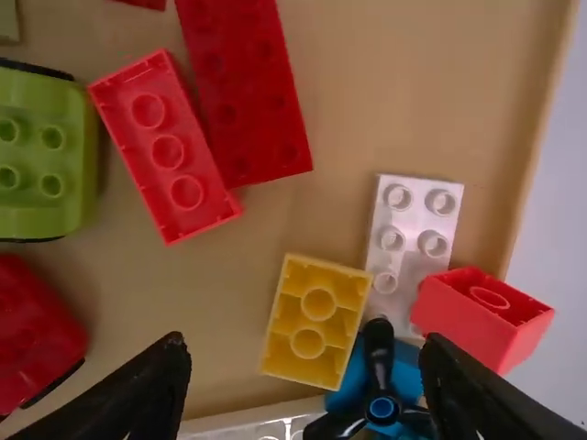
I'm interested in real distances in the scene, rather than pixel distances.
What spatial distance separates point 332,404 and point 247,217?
8.4cm

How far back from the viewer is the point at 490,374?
0.227 ft

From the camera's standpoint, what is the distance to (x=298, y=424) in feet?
0.513

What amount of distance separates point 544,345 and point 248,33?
17.3 cm

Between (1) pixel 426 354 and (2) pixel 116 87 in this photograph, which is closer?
(1) pixel 426 354

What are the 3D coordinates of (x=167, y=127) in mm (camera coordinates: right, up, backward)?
(-50, 36, -133)

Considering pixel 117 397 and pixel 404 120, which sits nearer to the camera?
pixel 117 397

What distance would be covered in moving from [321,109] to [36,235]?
11.4 centimetres

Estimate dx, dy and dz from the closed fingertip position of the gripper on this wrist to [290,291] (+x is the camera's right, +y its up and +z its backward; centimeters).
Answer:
(-0.5, 0.9, -3.9)

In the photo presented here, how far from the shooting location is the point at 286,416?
156mm

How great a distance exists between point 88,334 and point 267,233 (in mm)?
97

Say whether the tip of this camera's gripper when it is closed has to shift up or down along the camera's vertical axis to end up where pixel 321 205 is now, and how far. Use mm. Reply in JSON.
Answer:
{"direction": "up", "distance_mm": 42}

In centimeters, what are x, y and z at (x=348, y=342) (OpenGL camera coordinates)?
(1.8, -4.5, -13.4)

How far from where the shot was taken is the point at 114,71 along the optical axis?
0.455 feet

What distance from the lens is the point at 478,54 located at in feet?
0.428

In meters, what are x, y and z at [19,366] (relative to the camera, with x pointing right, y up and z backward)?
(-0.107, -0.054, -0.135)

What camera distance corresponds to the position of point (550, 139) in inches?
5.41

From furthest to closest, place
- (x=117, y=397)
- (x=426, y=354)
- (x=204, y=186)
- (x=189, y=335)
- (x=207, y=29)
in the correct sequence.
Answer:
(x=189, y=335)
(x=204, y=186)
(x=207, y=29)
(x=426, y=354)
(x=117, y=397)

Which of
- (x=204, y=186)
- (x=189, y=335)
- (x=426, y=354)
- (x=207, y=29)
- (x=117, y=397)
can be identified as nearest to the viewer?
(x=117, y=397)

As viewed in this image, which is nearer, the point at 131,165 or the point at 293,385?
the point at 131,165

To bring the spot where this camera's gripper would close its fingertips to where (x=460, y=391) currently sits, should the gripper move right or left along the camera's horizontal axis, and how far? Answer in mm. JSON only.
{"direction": "right", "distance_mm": 32}

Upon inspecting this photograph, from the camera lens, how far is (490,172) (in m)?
0.139

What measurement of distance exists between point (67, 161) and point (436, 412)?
0.140 meters

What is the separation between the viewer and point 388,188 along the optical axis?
0.134 meters

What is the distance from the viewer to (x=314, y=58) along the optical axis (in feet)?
0.439

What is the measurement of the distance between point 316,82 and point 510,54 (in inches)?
2.81

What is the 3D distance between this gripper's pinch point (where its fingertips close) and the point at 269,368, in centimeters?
5.1
